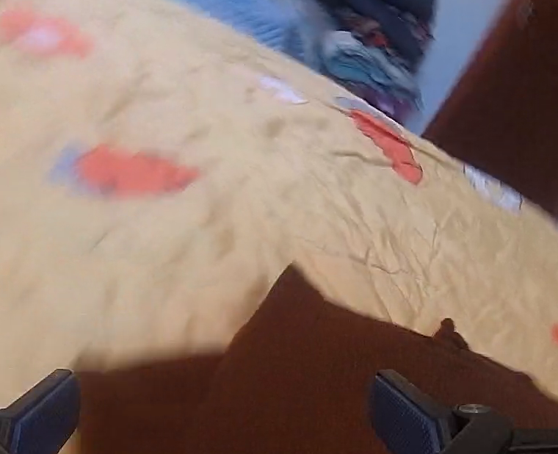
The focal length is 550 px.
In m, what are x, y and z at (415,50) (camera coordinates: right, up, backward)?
(0.544, 0.693, -2.053)

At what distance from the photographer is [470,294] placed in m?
0.419

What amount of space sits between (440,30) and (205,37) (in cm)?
201.8

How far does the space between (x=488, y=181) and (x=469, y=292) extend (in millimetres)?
361

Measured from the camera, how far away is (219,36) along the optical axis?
25.24 inches

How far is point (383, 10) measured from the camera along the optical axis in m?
1.953

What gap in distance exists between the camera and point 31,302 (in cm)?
20.3

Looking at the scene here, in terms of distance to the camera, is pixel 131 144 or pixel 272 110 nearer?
pixel 131 144

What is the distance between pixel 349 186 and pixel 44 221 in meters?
0.274

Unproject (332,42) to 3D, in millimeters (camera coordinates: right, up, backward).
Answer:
(204, 678, -1949)

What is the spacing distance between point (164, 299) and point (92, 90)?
0.652ft

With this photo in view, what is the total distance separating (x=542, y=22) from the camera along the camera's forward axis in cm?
224.8

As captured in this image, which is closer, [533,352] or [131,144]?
[131,144]

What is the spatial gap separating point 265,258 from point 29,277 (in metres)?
0.138

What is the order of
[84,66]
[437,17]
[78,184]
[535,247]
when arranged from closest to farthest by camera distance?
[78,184]
[84,66]
[535,247]
[437,17]

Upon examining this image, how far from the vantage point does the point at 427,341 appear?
0.313m

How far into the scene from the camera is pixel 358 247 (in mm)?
379

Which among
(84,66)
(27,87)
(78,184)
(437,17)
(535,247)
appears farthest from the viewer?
(437,17)

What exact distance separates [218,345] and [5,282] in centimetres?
9.6

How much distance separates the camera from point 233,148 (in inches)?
15.84

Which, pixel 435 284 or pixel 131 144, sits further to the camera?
pixel 435 284

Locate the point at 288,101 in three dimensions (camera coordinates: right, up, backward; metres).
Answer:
(0.010, 0.129, -0.557)

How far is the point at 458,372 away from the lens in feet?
0.994
